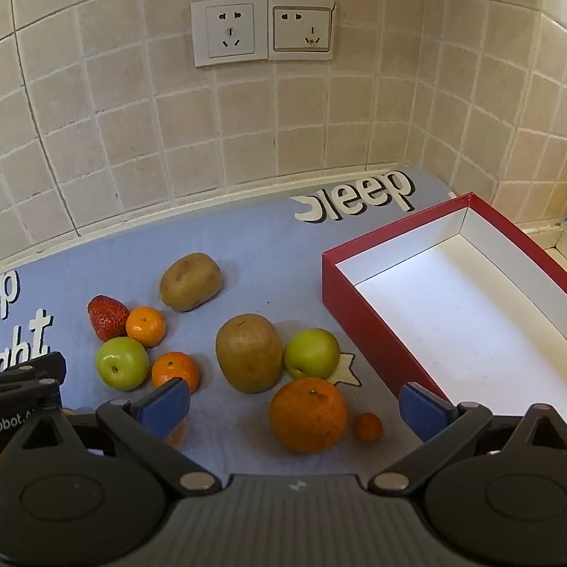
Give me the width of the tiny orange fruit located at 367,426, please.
2.4cm

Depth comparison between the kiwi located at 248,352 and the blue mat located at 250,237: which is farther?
the blue mat

